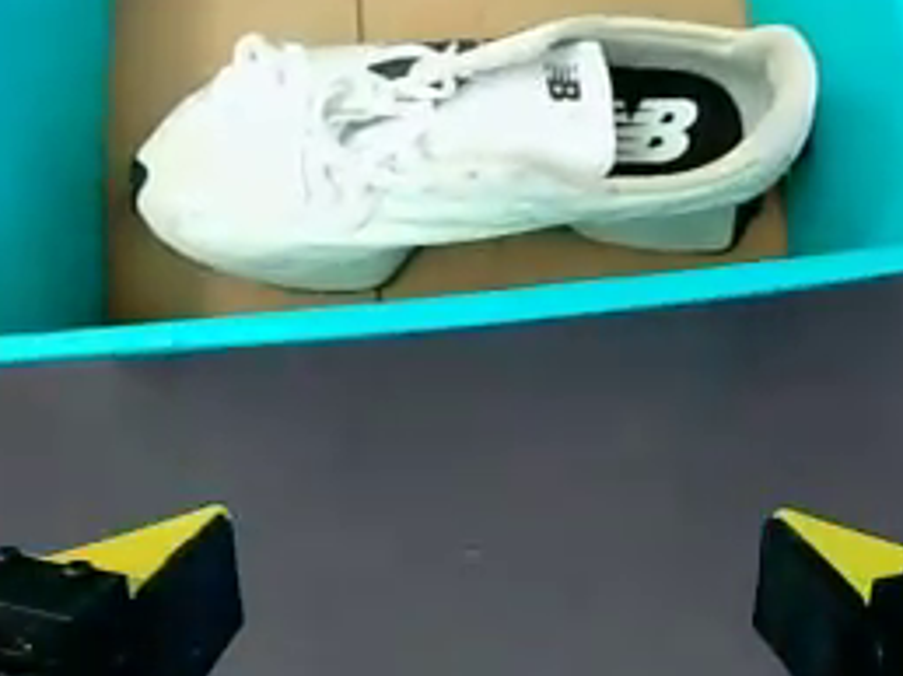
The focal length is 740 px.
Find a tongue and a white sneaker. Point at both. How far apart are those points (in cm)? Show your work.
Tongue: at (547, 110), depth ~ 25.8 cm
White sneaker: at (306, 166), depth ~ 27.2 cm
Offset across the image ~ 9.2 cm
Depth offset = 27.2 - 25.8 = 1.4 cm
Total distance = sqrt(offset across the image**2 + depth offset**2) = sqrt(9.2**2 + 1.4**2) = 9.3 cm
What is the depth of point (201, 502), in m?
0.338
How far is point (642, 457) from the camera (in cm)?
35.0
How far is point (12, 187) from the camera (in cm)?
25.9
